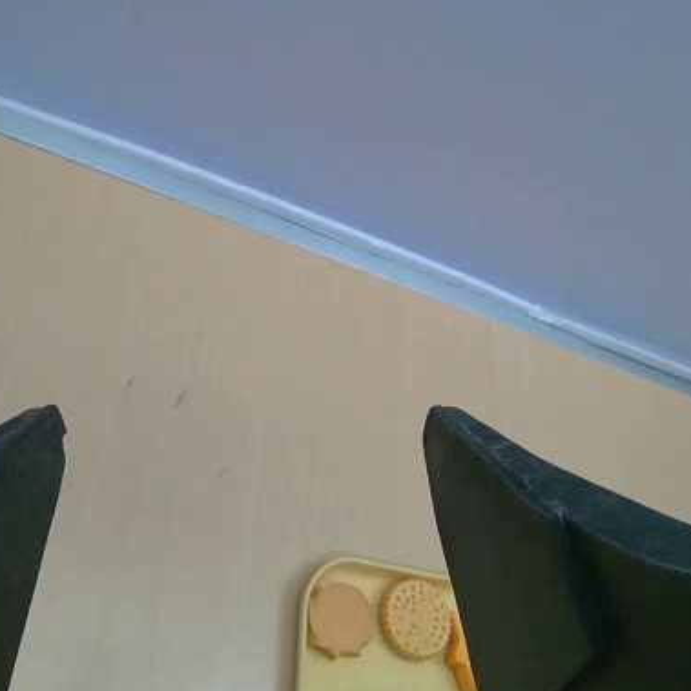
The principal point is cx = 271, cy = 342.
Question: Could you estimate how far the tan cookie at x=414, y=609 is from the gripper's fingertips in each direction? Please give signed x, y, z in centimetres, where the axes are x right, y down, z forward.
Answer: (9.4, 15.0, 29.1)

